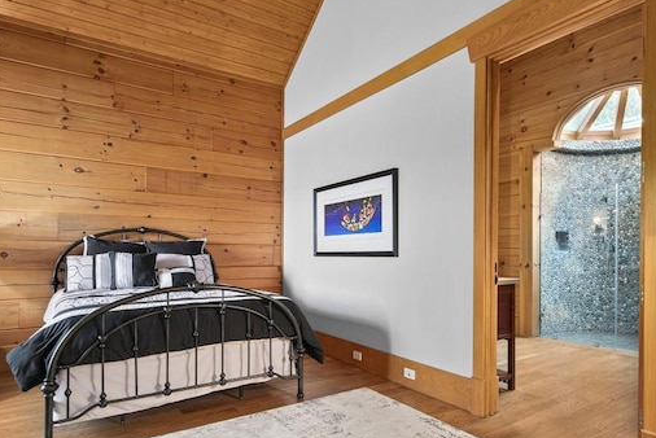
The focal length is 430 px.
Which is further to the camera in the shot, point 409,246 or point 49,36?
point 49,36

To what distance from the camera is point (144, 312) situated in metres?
2.60

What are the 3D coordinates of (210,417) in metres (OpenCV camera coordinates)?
(-0.73, 1.25, 2.65)

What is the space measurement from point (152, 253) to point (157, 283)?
0.97 feet

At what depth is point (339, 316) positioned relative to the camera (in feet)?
13.4

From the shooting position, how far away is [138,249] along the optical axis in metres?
4.12

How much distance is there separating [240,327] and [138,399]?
28.6 inches

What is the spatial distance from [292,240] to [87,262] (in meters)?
2.07

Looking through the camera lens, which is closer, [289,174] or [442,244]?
[442,244]

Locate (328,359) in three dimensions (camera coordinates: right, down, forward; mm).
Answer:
(12, 1367, 4093)

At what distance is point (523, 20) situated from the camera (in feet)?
8.33

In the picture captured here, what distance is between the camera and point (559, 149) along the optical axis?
5295mm

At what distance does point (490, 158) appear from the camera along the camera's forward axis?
2722 mm

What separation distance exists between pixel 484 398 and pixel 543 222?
10.9 ft

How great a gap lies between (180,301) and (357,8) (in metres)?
3.07

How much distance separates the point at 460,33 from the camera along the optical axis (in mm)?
2937

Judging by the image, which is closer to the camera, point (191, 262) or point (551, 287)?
point (191, 262)

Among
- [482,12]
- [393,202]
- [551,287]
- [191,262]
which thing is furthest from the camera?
[551,287]

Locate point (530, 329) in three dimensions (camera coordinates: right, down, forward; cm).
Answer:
(247, 135, 503)

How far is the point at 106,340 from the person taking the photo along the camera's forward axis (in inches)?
96.7

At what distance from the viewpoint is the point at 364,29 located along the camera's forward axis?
3959mm

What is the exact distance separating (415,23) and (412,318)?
2254 mm

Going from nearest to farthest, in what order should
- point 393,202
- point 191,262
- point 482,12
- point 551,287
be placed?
point 482,12, point 393,202, point 191,262, point 551,287
